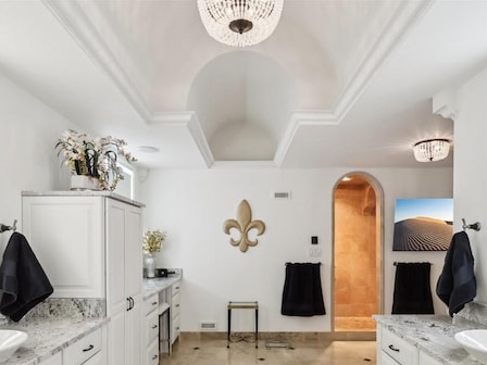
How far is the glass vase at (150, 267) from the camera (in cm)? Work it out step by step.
Opposite edges: (149, 252), (149, 278)
Physical size: about 33.7 cm
Size in pixels = 278 - 252 = 26 px
Focal length: about 330 px
Distance = focal length * physical size / size in pixels = 330 * 33.7 / 26 = 427.7 cm
